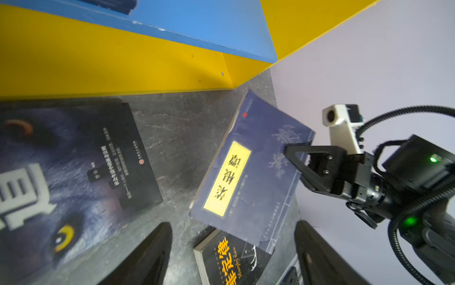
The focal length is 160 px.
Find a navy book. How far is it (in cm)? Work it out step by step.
Position in the image: (247, 188)
Endpoints: (229, 233), (285, 114)
Apparent size = sqrt((285 - 229)**2 + (233 - 114)**2) = 132 px
Real size ~ 18.4 cm
Depth = focal length * real size / apparent size = 160 * 18.4 / 132 = 22.3 cm
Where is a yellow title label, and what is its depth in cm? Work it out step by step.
Position in the image: (226, 181)
Endpoints: (218, 174), (237, 183)
Apparent size = sqrt((237 - 218)**2 + (183 - 174)**2) = 21 px
Real size ~ 3.0 cm
Depth = focal length * real size / apparent size = 160 * 3.0 / 21 = 22.9 cm
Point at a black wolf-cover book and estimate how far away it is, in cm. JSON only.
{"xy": [78, 181], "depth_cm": 17.5}
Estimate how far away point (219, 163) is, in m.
0.23
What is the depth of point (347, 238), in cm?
57.9
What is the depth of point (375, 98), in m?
0.53
